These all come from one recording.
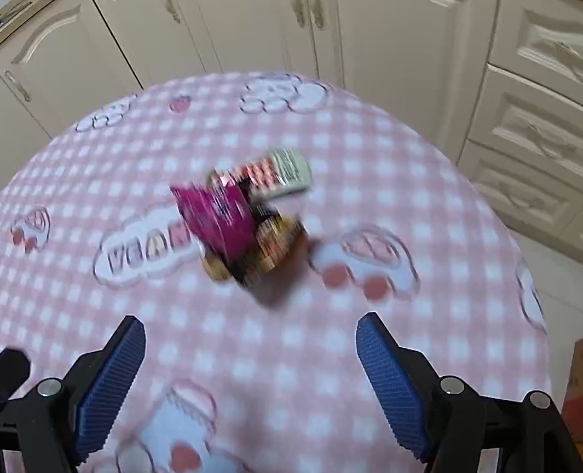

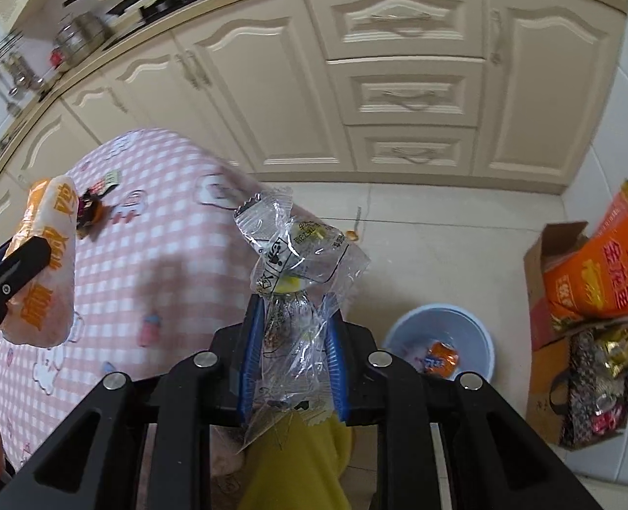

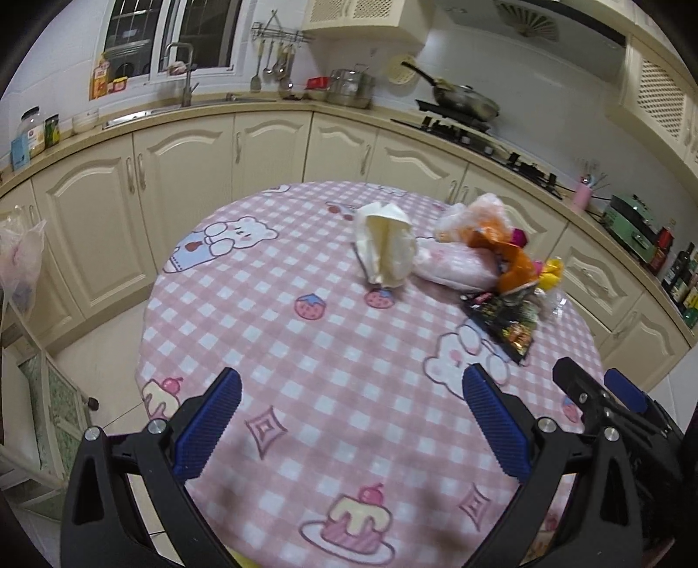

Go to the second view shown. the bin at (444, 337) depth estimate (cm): 72.3
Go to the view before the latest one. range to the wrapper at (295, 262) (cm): 11.6
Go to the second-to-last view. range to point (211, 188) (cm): 26.9
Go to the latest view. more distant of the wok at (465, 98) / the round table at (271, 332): wok
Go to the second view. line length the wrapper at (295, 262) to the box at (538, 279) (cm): 80.6
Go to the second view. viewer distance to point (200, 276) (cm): 22.4
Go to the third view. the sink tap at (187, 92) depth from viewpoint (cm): 86.6
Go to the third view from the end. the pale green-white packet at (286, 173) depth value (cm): 23.0
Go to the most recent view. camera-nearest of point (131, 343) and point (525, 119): point (131, 343)
